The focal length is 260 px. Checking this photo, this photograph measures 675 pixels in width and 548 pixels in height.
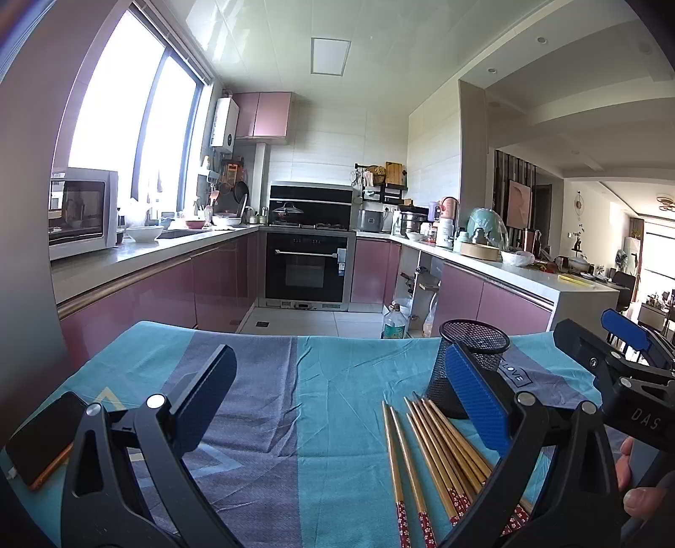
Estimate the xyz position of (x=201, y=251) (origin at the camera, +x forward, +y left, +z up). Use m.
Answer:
(1.062, 0.625, 0.094)

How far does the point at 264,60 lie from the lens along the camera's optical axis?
5.257 ft

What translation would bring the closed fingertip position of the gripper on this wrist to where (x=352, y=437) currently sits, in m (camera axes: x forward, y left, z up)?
(0.085, -0.013, -0.125)

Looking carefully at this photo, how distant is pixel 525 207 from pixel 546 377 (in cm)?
387.7

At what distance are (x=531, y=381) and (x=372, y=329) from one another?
1921 mm

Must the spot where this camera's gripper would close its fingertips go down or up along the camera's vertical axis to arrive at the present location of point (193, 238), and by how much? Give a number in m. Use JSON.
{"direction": "up", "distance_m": 0.183}

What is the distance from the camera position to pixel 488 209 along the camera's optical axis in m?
1.56

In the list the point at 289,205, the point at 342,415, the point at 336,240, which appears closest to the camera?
the point at 342,415

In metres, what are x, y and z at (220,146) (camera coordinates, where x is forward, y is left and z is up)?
(2.038, 1.118, 1.183)

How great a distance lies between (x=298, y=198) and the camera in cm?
267.6

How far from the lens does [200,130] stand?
182.8cm

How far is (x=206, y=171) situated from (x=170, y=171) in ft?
1.10

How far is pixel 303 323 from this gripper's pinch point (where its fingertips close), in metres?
2.12

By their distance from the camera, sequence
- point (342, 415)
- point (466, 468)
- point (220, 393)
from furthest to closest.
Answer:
point (342, 415), point (466, 468), point (220, 393)

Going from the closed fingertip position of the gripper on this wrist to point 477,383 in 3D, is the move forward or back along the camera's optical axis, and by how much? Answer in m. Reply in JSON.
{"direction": "back", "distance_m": 0.052}

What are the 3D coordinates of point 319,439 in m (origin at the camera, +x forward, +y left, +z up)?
(0.209, 0.019, -0.158)

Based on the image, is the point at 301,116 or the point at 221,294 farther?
the point at 301,116

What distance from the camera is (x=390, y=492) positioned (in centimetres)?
15.0

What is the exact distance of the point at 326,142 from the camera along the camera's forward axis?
2684mm

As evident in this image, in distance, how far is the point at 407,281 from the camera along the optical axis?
205.4 centimetres

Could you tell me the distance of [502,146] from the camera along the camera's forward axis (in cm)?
269.1

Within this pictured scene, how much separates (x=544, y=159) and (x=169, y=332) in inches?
185.82

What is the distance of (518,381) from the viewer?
0.30 meters

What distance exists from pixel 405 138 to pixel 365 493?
3.25 m

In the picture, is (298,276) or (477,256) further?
(298,276)

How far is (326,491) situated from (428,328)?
161.4 cm

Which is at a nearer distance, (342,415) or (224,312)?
(342,415)
